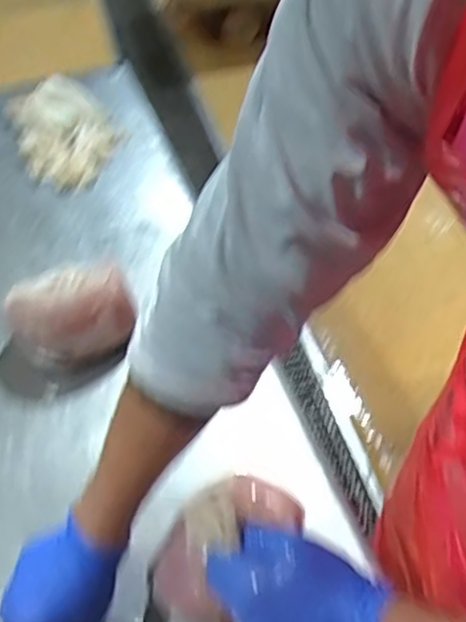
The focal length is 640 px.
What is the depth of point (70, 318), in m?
0.77
